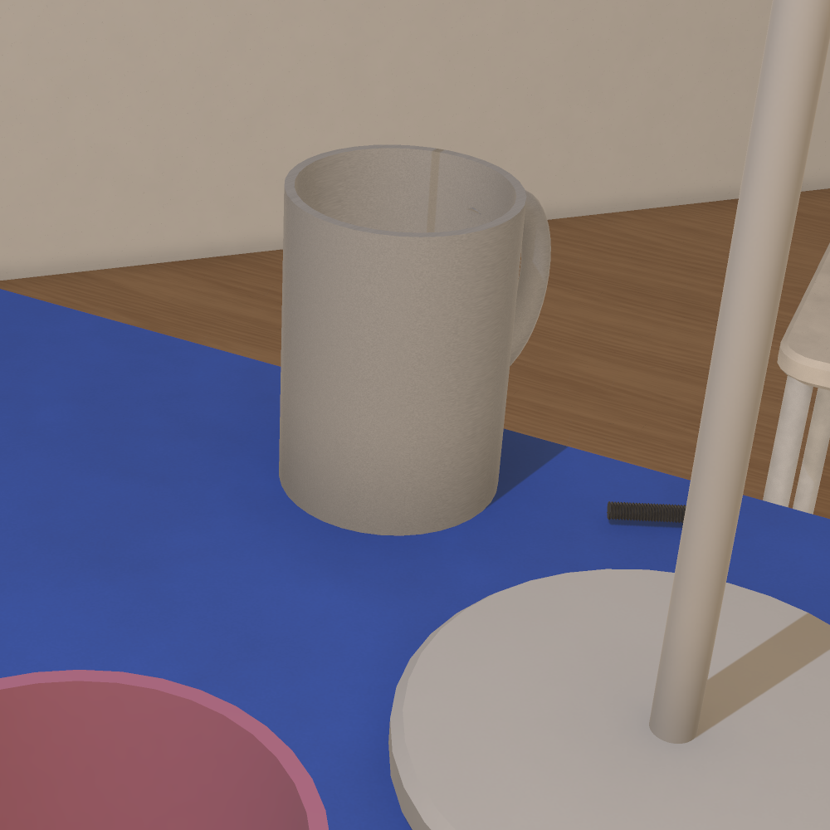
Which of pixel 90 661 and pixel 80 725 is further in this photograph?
pixel 90 661

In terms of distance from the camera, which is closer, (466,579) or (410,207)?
(466,579)

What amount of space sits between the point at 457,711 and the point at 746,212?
5.89 inches

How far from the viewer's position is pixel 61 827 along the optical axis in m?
0.288

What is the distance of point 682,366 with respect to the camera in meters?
2.596

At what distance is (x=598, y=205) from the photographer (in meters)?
3.124

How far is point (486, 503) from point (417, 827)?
0.151m

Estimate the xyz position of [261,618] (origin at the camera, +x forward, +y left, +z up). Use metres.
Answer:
(0.455, 0.044, -0.058)

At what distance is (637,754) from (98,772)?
0.520 ft

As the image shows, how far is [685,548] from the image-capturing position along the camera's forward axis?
0.372m

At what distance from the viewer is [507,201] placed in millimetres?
489

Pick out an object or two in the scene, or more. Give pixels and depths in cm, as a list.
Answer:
- mug (402,332): 46.0 cm

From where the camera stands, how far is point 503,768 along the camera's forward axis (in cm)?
38.7

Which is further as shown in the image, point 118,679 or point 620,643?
point 620,643

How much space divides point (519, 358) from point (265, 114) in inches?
24.74

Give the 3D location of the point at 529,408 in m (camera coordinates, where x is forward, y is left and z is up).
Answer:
(2.445, -0.175, 0.010)

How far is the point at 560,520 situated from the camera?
1.665 feet

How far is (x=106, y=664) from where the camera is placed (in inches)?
17.06
